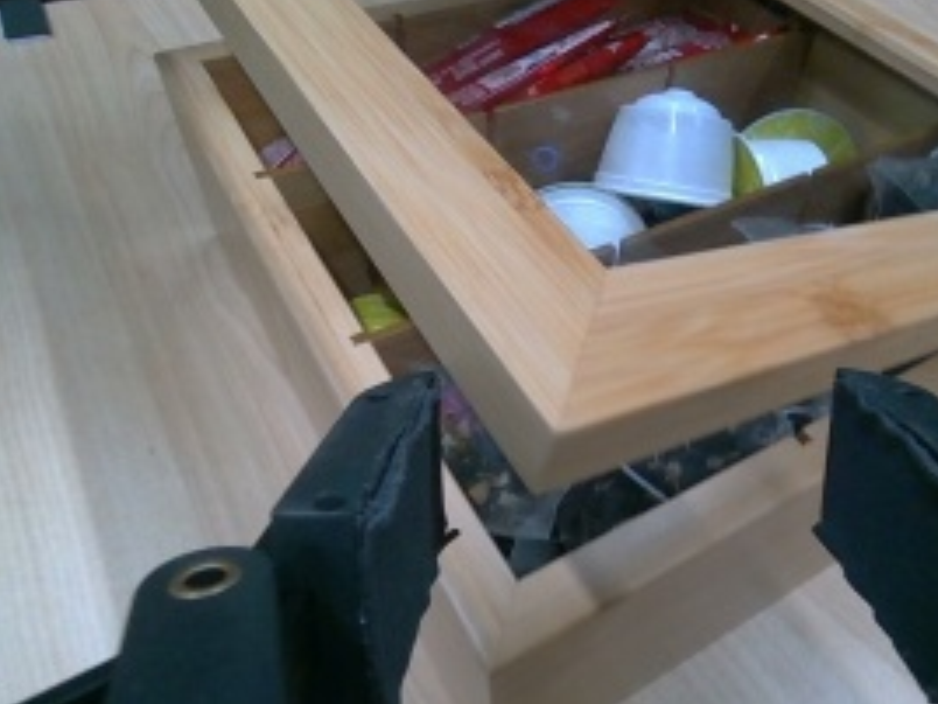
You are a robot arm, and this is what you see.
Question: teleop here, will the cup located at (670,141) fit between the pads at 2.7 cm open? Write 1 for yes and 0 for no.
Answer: 0

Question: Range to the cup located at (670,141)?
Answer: Roughly 23.7 cm

